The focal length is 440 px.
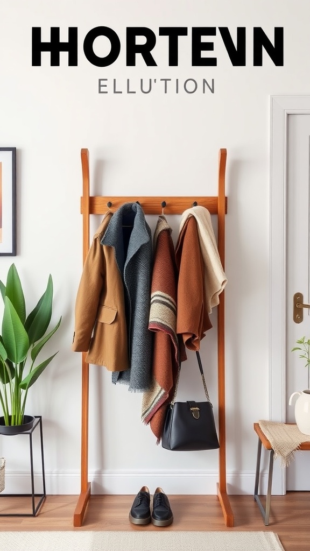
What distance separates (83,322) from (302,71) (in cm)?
161

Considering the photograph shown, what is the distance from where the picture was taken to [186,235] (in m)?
1.97

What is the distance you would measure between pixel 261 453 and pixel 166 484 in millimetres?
496

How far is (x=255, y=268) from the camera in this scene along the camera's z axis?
218cm

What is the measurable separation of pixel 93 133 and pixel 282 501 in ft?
6.61

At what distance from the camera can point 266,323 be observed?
218 centimetres

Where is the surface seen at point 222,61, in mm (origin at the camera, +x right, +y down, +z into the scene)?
(332, -1050, 2152)

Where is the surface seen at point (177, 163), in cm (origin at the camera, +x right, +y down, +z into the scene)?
(11, -55, 216)

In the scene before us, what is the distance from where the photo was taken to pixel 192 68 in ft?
7.04

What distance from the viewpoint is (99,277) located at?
197cm

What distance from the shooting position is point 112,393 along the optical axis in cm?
218

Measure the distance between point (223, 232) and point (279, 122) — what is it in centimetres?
61

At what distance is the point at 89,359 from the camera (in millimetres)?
1982

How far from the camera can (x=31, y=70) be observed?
84.9 inches

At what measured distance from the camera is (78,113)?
2.16m

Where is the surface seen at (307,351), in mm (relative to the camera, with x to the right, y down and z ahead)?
(752, 376, 2168)

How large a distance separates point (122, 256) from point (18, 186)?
667 mm

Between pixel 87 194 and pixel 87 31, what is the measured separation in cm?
81
